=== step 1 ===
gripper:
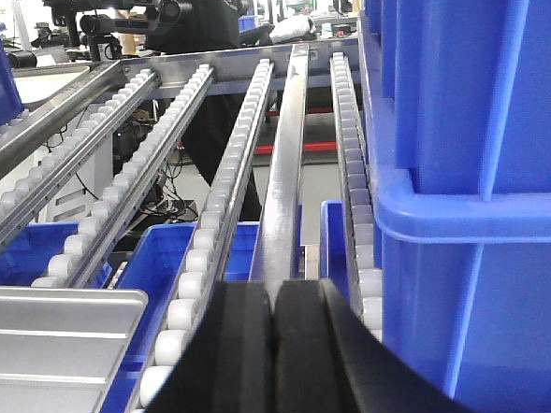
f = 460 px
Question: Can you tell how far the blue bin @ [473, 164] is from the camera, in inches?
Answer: 8.6 inches

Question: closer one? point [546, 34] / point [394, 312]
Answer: point [546, 34]

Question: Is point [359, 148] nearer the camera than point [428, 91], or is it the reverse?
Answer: point [428, 91]

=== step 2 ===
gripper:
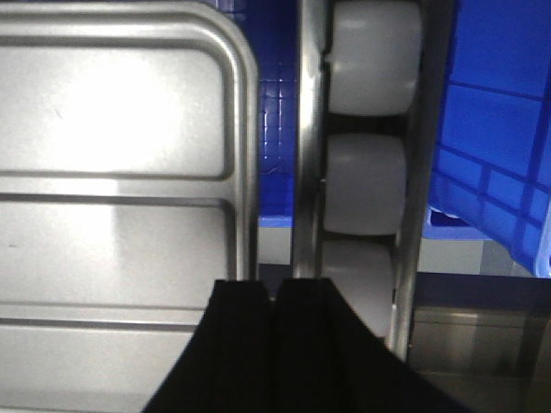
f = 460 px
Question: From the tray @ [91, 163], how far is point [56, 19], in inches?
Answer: 1.6 inches

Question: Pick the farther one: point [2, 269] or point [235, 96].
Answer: point [2, 269]

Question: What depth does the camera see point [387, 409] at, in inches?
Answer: 2.6 inches

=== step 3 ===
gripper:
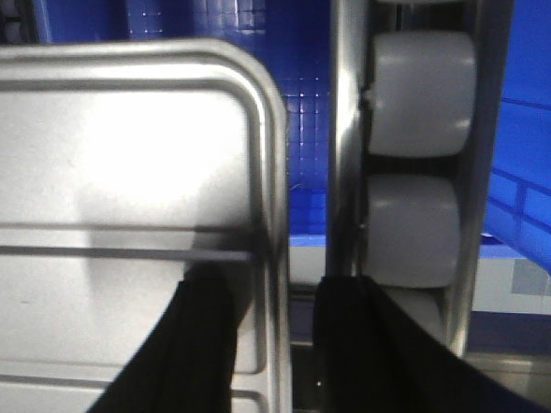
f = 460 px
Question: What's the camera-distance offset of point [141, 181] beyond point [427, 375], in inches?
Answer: 1.7 inches

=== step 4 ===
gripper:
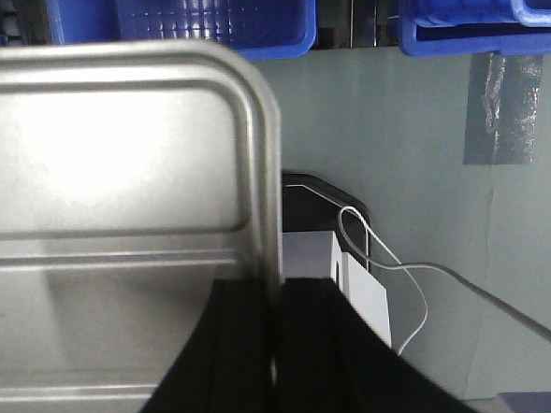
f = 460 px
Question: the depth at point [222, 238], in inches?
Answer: 5.4 inches

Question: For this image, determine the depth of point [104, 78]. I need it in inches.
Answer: 4.6 inches

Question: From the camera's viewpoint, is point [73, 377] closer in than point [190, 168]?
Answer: no

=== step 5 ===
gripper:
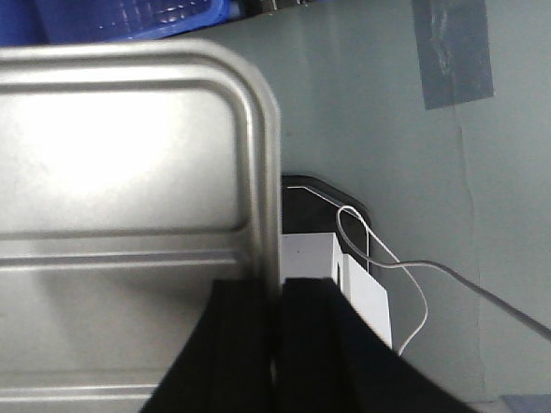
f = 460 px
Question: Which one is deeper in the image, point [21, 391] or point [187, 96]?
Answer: point [21, 391]

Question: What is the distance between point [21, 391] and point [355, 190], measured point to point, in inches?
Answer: 34.6 inches

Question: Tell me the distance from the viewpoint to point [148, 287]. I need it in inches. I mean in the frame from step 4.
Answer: 5.8 inches

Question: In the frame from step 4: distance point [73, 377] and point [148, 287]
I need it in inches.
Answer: 1.9 inches

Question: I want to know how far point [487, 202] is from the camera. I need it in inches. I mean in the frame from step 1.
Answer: 8.4 inches

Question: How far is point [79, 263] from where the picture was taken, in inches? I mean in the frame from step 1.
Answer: 19.5 inches

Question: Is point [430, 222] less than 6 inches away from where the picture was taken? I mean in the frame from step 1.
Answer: no

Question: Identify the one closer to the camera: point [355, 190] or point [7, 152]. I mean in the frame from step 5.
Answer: point [7, 152]

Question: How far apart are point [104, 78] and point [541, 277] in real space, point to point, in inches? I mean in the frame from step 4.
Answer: 47.4 inches

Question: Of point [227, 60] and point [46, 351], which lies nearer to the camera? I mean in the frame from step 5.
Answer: point [227, 60]

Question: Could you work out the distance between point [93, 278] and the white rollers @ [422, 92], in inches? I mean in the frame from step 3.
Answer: 3.9 inches

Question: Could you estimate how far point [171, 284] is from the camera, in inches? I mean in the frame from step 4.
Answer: 5.7 inches

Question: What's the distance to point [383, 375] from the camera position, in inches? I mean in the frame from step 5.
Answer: 3.2 inches

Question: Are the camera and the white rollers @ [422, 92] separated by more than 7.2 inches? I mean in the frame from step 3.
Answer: no

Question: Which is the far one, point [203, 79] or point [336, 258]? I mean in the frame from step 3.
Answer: point [336, 258]

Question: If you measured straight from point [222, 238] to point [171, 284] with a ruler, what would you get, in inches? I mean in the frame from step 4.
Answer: 1.0 inches

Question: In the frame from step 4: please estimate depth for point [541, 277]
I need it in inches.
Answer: 43.3 inches

